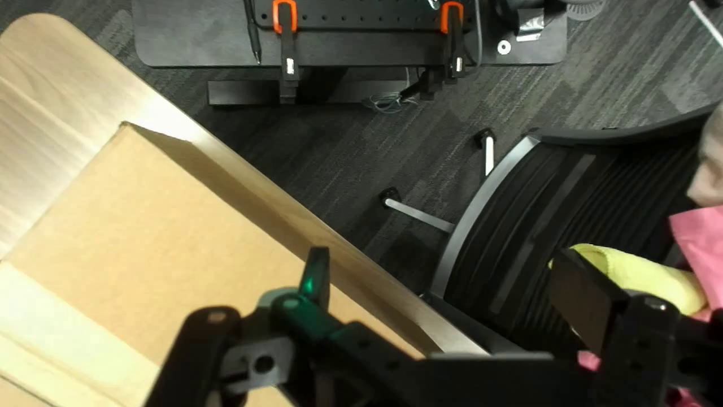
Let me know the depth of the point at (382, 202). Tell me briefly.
136.8 cm or so.
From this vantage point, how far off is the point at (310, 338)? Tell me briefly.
Maybe 9.7 cm.
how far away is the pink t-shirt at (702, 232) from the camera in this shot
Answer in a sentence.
It's about 32.1 cm away.
